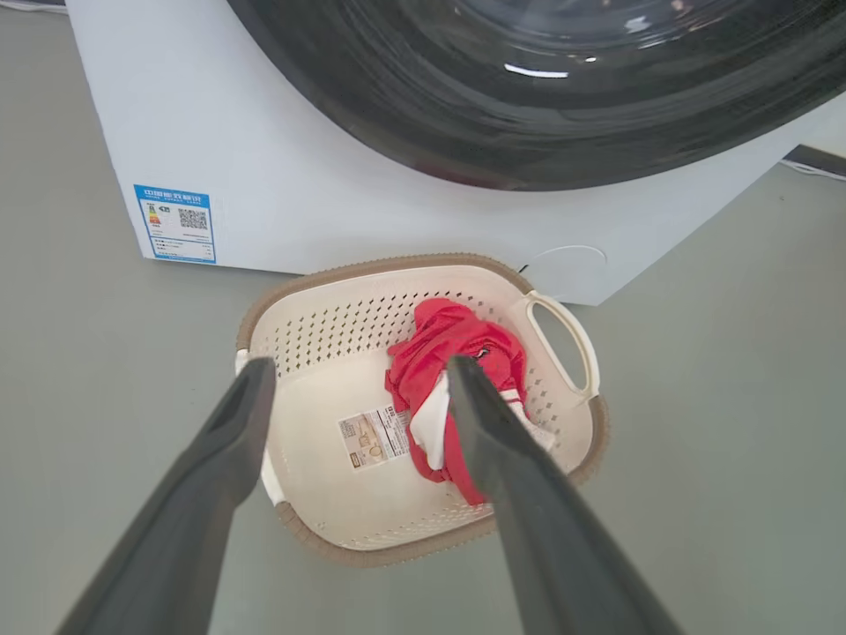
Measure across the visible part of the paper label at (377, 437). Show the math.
Actual size ~ 5.4 cm
Endpoints: (369, 411), (385, 461)
Apparent size = sqrt((385 - 369)**2 + (461 - 411)**2) = 52 px
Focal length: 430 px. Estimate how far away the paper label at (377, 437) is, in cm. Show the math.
Distance from the camera = focal length * actual size / apparent size = 430 * 5.4 / 52 = 44.7 cm
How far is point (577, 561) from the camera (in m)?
0.053
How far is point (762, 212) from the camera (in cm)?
86.7
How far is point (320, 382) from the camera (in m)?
0.467
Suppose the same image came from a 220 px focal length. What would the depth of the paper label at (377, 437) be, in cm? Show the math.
Distance from the camera = focal length * actual size / apparent size = 220 * 5.4 / 52 = 22.8 cm
